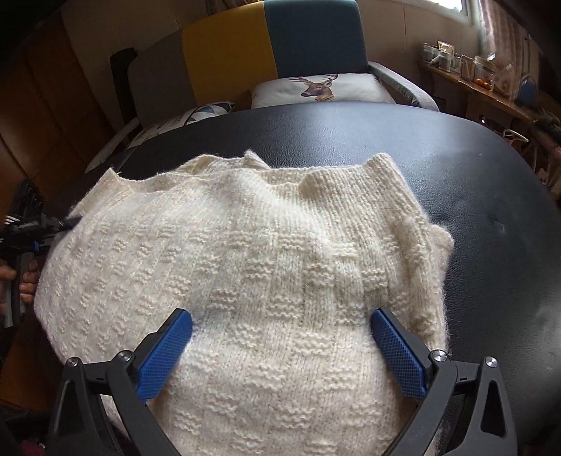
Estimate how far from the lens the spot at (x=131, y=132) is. 82.0 centimetres
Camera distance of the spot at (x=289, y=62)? 62.6 centimetres
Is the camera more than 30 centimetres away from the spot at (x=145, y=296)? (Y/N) N
